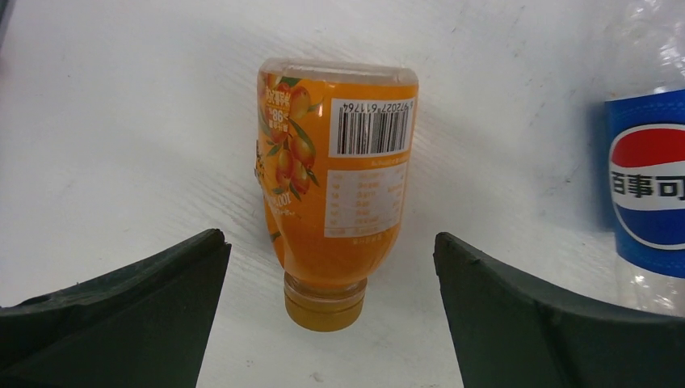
Query: If this image were projected onto a thin screen and watched from in front of the screen, would the Pepsi bottle @ x=645, y=105 appear to the left or right of the orange bottle @ x=336, y=109?
Result: right
Query: As the camera sees it, on which side, right or left, is the Pepsi bottle @ x=645, y=105 free to be touched without a sideways swipe also catching the orange bottle @ x=336, y=109?
Result: right
